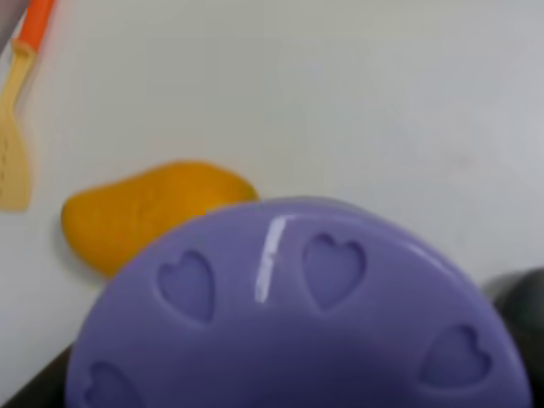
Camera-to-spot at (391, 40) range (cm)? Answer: Its depth is about 35.6 cm.
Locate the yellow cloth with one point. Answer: I don't see any yellow cloth in this image.
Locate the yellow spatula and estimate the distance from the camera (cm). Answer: (6, 136), 36.7 cm
